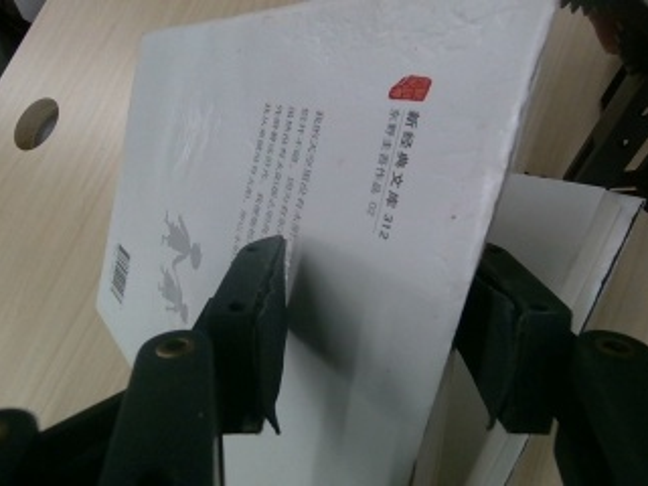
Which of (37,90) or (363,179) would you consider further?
(37,90)

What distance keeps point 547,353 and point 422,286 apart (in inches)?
0.96

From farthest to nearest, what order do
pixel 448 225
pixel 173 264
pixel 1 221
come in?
pixel 1 221 > pixel 173 264 > pixel 448 225

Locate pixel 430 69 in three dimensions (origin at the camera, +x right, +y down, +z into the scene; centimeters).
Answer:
(2.1, -3.4, 8.6)

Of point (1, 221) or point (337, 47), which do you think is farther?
point (1, 221)

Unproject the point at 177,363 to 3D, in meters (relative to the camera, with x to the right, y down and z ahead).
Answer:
(-0.022, 0.018, 0.065)

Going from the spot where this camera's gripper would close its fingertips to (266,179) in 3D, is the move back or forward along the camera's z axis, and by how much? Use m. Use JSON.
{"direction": "forward", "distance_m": 0.025}

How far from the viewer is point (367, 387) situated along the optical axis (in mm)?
93

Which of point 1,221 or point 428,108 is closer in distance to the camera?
point 428,108

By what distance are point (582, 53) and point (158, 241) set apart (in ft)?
0.767

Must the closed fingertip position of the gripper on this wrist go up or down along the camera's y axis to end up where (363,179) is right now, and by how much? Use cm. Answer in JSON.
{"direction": "up", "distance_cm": 2.2}

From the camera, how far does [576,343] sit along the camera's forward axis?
70mm

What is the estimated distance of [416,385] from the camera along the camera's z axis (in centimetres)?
8.4

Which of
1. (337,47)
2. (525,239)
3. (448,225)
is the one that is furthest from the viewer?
(525,239)

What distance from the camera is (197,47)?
7.26 inches

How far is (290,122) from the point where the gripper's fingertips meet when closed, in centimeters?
4.9

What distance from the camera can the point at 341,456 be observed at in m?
0.097

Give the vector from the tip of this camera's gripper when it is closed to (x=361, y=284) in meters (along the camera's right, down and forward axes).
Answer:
(-0.003, 0.001, -0.018)

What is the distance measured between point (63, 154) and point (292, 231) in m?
0.309

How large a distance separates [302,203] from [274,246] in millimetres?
19

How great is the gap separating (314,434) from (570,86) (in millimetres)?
217

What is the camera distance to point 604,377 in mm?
61

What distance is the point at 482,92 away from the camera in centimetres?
7.8

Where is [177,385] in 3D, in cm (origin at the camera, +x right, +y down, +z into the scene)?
(-2.0, 2.0, 6.1)

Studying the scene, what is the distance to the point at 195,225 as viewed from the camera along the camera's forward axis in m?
0.178

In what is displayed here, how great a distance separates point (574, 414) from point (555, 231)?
0.066 m

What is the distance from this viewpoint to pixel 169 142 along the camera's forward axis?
0.650ft
